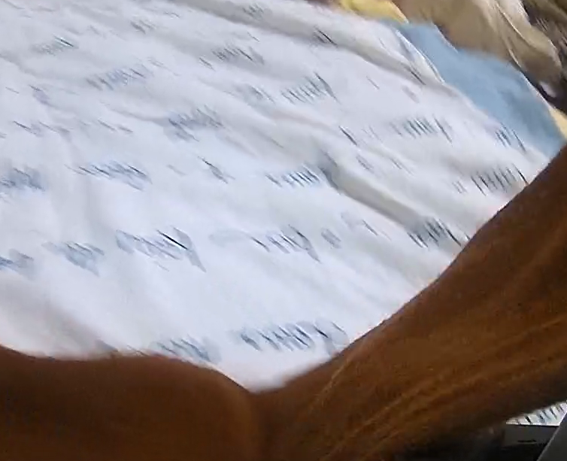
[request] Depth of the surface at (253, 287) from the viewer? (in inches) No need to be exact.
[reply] 10 in
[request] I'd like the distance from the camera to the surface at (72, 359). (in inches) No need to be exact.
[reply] 7 in
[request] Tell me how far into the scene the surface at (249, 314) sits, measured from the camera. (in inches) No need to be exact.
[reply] 9 in
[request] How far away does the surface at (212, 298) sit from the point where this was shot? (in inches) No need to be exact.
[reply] 9 in
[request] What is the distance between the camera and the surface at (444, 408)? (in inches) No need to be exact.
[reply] 3 in
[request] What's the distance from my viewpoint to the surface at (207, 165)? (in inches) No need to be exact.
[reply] 13 in
